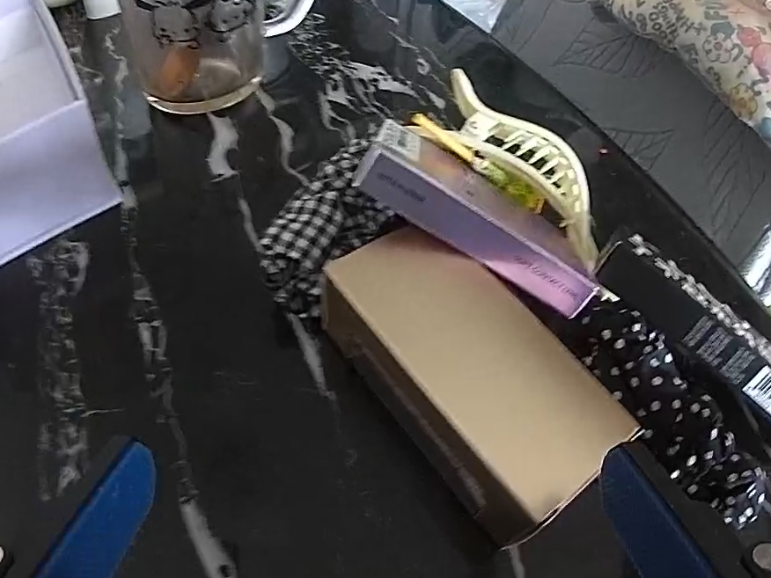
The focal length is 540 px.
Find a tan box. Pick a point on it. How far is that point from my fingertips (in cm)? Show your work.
Where the fingertips would meet: at (370, 425), depth ≈ 13.1 cm
Tan box: at (513, 420), depth ≈ 13.8 cm
Ahead = object depth - fingertip depth = 13.8 - 13.1 = 0.7 cm
Right of the fingertips ≈ 3.8 cm
Down from the fingertips ≈ 0.2 cm
Total distance = sqrt(ahead^2 + right^2 + down^2) = sqrt(0.7^2 + 3.8^2 + 0.2^2) = 3.9 cm
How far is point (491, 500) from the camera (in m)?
0.14
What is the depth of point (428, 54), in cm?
33.0
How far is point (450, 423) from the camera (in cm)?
13.9
